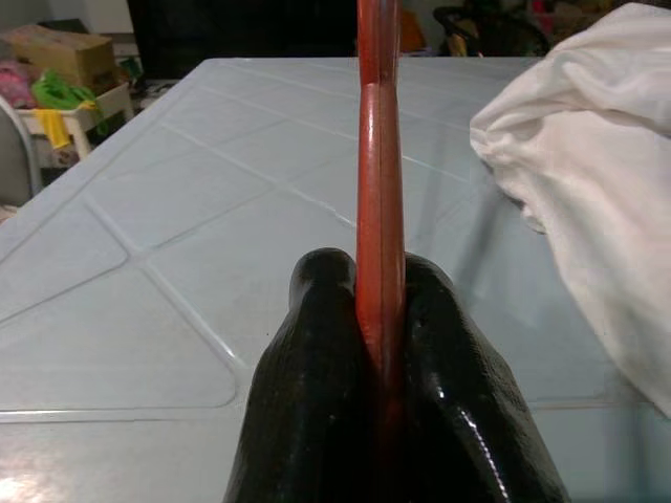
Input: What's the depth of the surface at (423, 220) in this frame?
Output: 26.2 centimeters
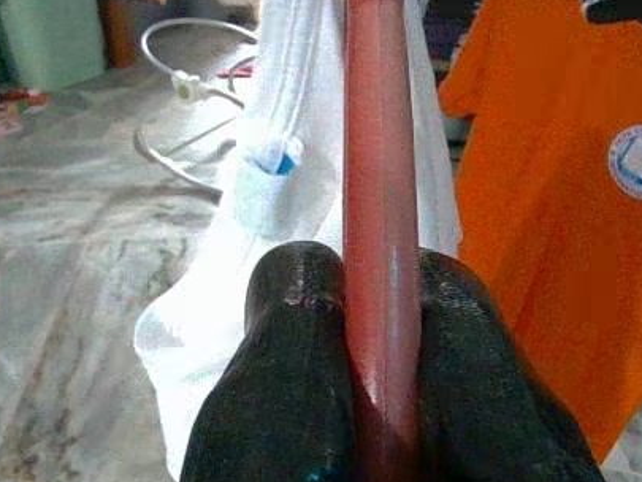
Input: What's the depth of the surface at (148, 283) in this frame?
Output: 138.2 centimeters
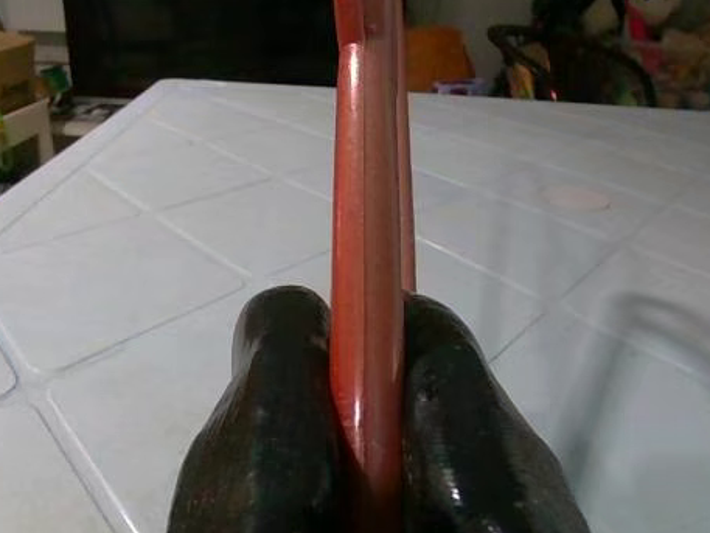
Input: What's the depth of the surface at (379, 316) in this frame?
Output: 7.1 centimeters
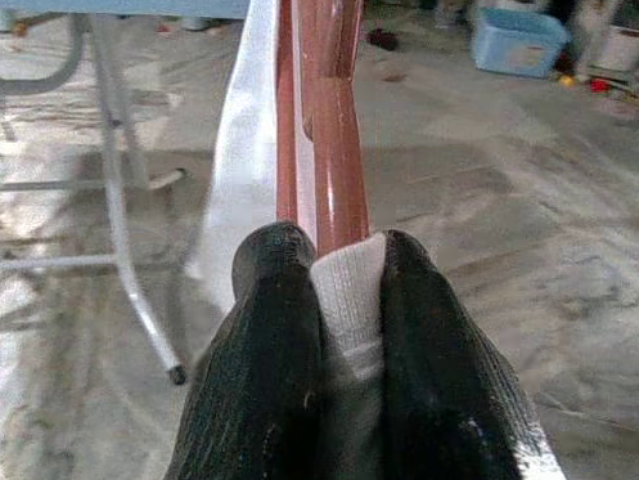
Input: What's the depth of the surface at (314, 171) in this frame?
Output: 9.4 centimeters
